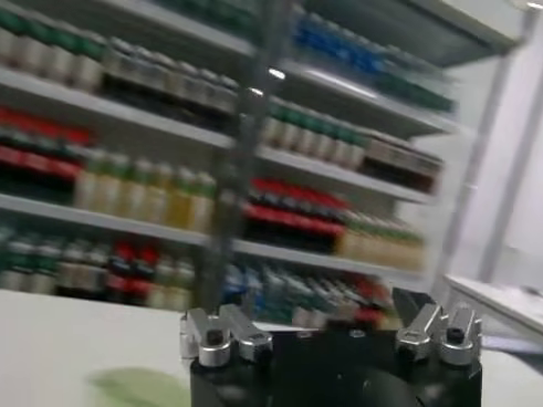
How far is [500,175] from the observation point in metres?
2.469

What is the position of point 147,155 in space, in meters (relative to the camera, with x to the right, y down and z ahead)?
(-0.512, -0.199, 1.565)

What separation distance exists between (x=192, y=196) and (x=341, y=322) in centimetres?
79.5

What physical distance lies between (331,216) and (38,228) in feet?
3.593

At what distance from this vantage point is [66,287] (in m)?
1.242

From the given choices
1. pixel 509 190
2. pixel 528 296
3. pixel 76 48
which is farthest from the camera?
pixel 509 190

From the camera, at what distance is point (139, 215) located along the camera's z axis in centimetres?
128.7

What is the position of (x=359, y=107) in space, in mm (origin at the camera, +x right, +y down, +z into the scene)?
(404, -434, 1638)

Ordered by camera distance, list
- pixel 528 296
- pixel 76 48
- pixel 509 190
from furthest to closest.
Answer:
pixel 509 190, pixel 528 296, pixel 76 48

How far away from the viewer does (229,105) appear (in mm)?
1354

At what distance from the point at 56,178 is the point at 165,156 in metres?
0.455

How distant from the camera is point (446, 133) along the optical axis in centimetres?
165.3

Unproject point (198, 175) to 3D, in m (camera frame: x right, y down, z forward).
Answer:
(-0.266, -0.104, 1.376)

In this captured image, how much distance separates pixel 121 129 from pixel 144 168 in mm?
336

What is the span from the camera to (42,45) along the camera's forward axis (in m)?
1.170

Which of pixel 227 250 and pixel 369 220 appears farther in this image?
pixel 369 220

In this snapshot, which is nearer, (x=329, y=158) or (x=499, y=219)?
(x=329, y=158)

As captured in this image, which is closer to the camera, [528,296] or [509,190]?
[528,296]

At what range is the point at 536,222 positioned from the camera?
2639 millimetres

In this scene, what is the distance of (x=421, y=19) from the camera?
148.3cm

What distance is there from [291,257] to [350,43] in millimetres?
889

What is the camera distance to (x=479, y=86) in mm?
1704

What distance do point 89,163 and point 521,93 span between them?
269.4 cm
